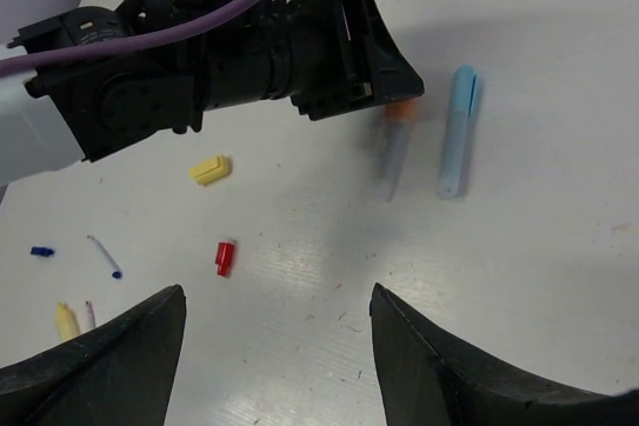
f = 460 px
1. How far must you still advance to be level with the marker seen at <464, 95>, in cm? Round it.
27 cm
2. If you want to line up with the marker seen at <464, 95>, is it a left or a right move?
right
